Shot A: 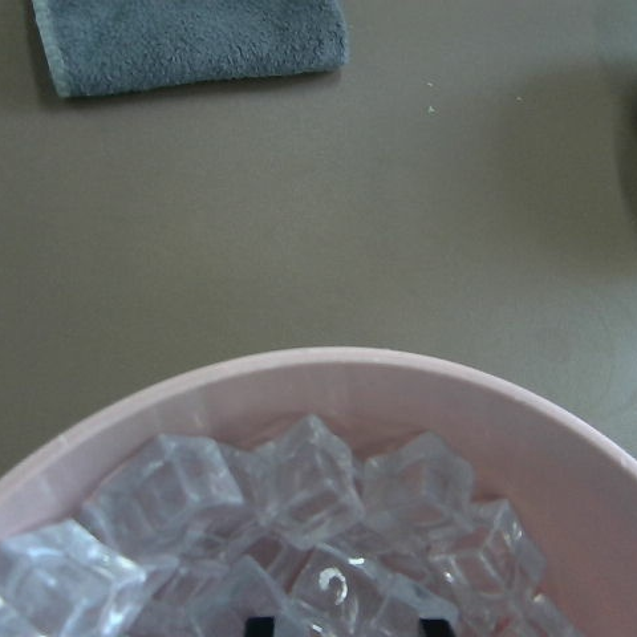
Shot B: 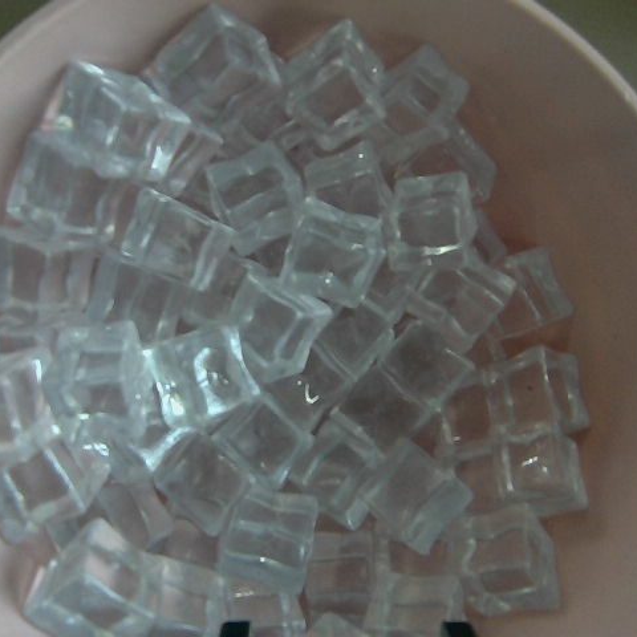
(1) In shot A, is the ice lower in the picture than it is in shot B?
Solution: yes
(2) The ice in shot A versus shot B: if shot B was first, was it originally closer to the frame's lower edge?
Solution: no
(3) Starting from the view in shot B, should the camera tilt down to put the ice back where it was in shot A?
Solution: no
